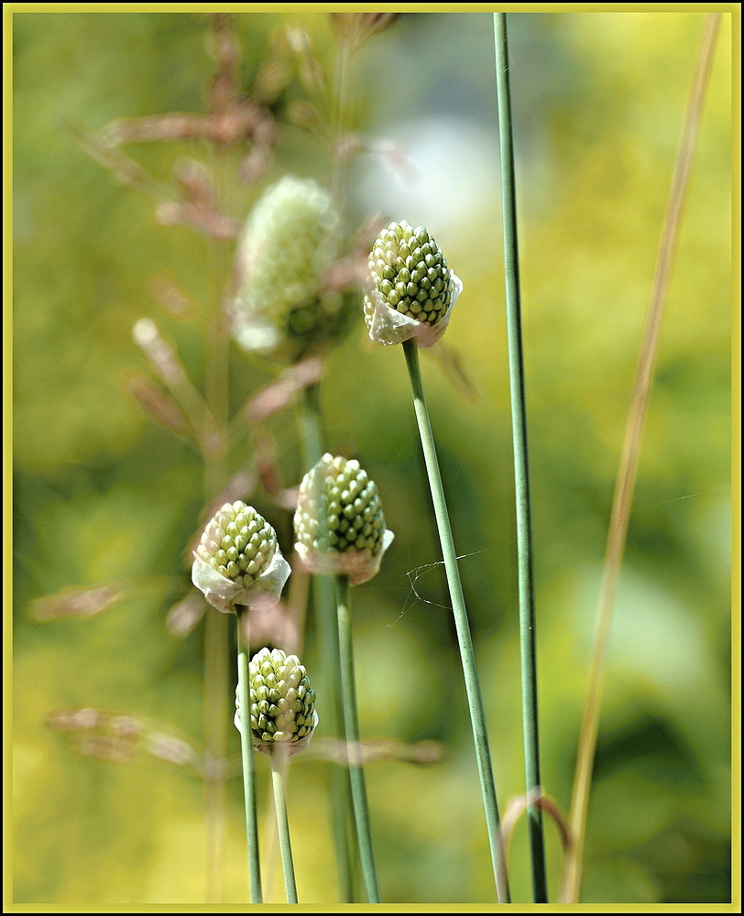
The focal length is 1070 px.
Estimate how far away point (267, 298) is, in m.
0.164
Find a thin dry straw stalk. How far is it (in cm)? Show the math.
Location: (630, 461)
Endpoints: (560, 897), (707, 18)
Apparent size = sqrt((707 - 560)^2 + (897 - 18)^2) = 891 px
Real size: about 22.3 cm
Distance from the camera = focal length * real size / apparent size = 1070 * 22.3 / 891 = 26.8 cm
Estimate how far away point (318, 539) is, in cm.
17.4
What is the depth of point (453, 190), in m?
0.322
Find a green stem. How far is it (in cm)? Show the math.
Location: (519, 468)
Endpoints: (500, 13), (539, 898)
Apparent size = sqrt((539 - 500)^2 + (898 - 13)^2) = 886 px
Real size: about 15.3 cm
Distance from the camera = focal length * real size / apparent size = 1070 * 15.3 / 886 = 18.5 cm
